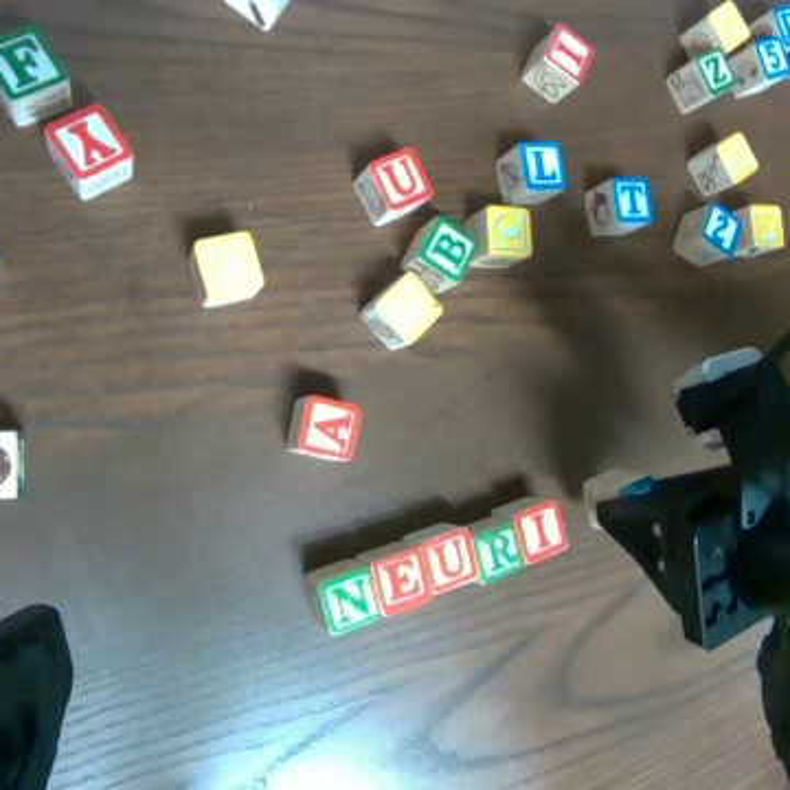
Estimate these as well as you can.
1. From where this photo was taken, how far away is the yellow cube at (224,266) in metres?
0.364 m
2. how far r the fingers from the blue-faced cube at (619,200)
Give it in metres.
0.422 m
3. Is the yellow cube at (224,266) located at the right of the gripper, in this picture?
No
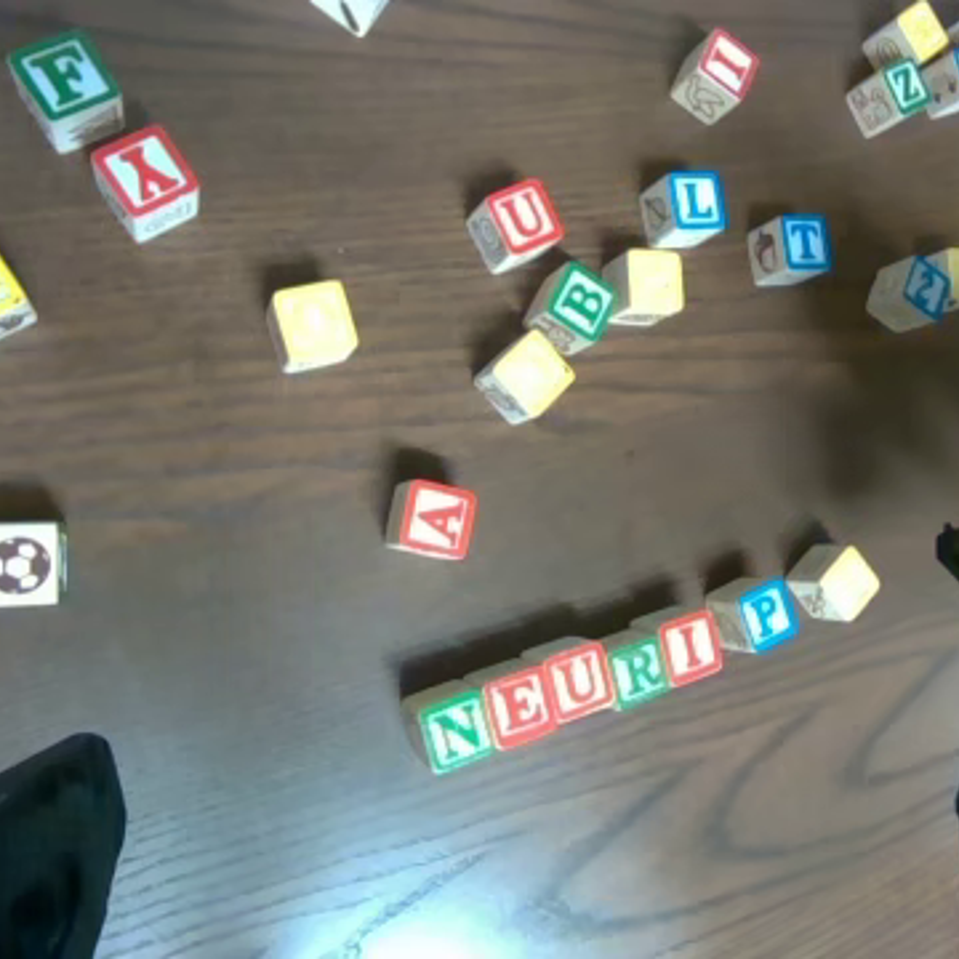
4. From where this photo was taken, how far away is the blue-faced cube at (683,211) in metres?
0.436 m
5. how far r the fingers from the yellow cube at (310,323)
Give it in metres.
0.302 m
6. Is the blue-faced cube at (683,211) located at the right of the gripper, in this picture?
Yes
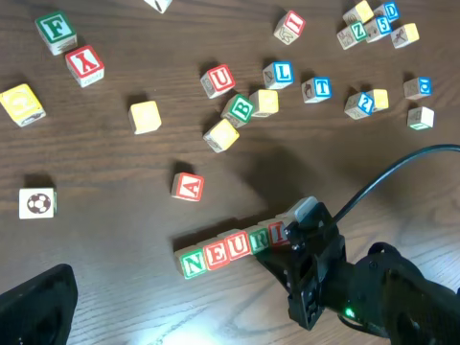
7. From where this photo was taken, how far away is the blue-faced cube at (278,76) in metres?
0.436 m
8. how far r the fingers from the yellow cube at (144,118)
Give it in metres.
0.301 m
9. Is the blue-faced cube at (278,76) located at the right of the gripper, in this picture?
Yes
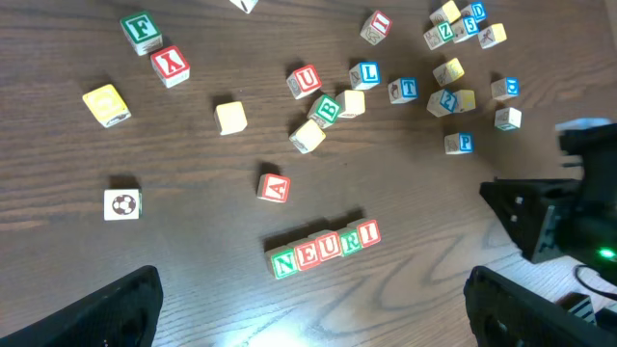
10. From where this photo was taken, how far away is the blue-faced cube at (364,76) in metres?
0.436 m
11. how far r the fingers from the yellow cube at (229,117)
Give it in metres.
0.302 m
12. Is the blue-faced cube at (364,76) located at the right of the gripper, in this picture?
Yes
